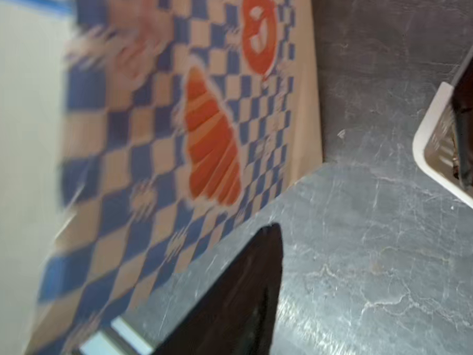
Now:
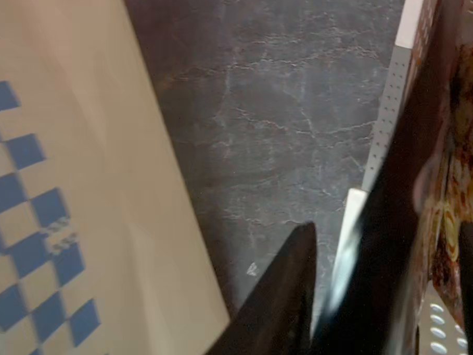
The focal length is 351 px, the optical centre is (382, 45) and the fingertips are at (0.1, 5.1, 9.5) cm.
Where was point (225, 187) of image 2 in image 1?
[335, 74]
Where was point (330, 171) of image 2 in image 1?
[413, 88]
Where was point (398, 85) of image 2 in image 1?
out of view
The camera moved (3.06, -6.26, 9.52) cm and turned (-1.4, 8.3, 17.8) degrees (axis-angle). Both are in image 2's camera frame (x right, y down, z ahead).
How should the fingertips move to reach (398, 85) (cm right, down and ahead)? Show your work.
In image 1: out of view, so can't triangulate
Depth ≈ 20.1 cm
Right of the camera ≈ 1.0 cm
Down from the camera ≈ 2.1 cm
Offset = (right, down, depth) − fingertips = (1.0, 2.1, 20.1) − (0.1, 5.1, 9.5) = (0.9, -3.0, 10.6) cm
Would closing now pinch that exact spot? no
